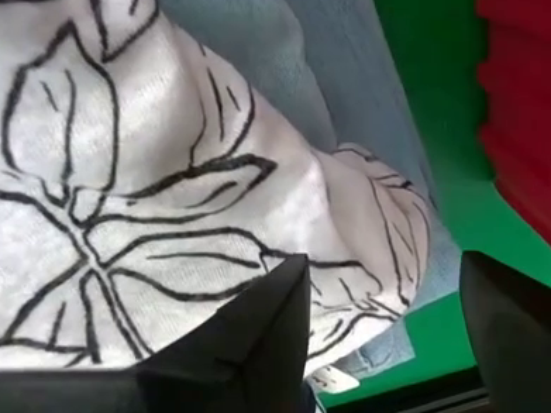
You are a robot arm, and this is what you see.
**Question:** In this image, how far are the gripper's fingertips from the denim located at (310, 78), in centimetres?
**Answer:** 6.3

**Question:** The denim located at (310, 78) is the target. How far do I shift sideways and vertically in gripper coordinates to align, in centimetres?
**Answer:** left by 1.8 / up by 4.4

